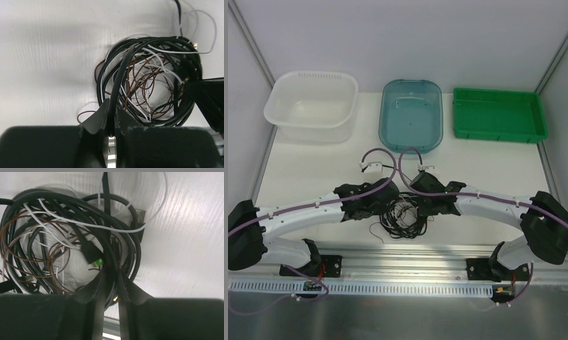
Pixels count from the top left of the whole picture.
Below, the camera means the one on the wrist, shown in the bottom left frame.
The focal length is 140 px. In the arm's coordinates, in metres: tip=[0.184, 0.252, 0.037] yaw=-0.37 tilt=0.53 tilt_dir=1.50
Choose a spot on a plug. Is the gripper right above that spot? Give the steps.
Plug: pixel (91, 254)
Where the gripper would land: (111, 274)
Gap right in the image ≈ -0.018 m
Gap up in the image ≈ 0.025 m
Image right, in the arm's axes = (cos(yaw), sin(yaw)) = (cos(-0.37), sin(-0.37)) = (0.932, -0.362)
Image up, in the arm's axes = (-sin(yaw), cos(yaw)) = (0.362, 0.932)
Move = gap right × image right + gap up × image up = -0.018 × (0.932, -0.362) + 0.025 × (0.362, 0.932) = (-0.008, 0.030) m
Target = tip + move = (0.184, 0.252) + (-0.008, 0.030) = (0.176, 0.282) m
Length of the move = √((-0.008)² + 0.030²) = 0.031 m
Lined up (within 0.02 m)? 0.031 ≥ 0.02, so no
